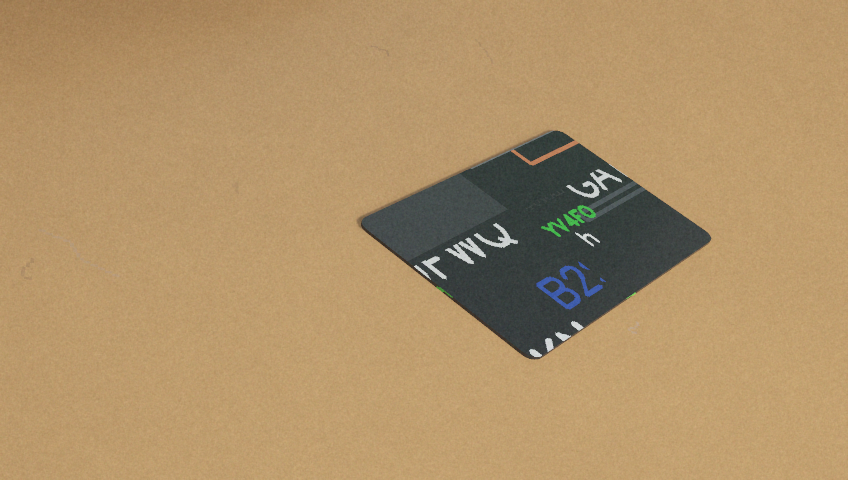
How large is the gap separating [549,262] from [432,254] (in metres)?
0.030

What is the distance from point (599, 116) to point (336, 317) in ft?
0.444

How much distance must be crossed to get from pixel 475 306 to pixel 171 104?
0.092 meters

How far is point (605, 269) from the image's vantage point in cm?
32.3

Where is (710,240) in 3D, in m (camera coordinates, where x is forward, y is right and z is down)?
(0.348, 0.075, 0.000)

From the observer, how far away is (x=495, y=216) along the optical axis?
32.7 centimetres

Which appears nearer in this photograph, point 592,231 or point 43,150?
point 43,150

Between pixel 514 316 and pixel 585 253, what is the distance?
0.121 feet

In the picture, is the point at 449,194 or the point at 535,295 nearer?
the point at 535,295

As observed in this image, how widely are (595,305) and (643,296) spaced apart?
1.7 centimetres

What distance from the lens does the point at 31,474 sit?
0.740 feet

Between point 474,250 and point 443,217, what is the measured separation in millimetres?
13

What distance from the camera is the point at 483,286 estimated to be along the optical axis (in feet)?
0.994

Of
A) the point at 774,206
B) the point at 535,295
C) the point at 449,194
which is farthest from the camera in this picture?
the point at 774,206

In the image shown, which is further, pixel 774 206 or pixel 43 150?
pixel 774 206

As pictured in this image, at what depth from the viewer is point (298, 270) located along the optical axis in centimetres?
28.9

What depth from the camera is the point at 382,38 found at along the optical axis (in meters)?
0.382

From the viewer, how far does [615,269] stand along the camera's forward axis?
324 mm

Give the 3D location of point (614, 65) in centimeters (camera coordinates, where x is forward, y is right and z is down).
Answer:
(41.4, 5.9, -5.4)

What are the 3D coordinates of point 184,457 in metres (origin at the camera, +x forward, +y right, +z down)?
(0.238, -0.043, 0.039)

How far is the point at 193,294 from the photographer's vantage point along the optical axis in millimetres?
273

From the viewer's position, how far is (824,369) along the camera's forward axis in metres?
0.319

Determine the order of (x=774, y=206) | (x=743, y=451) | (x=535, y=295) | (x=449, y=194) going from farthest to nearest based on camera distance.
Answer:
(x=774, y=206) → (x=449, y=194) → (x=535, y=295) → (x=743, y=451)
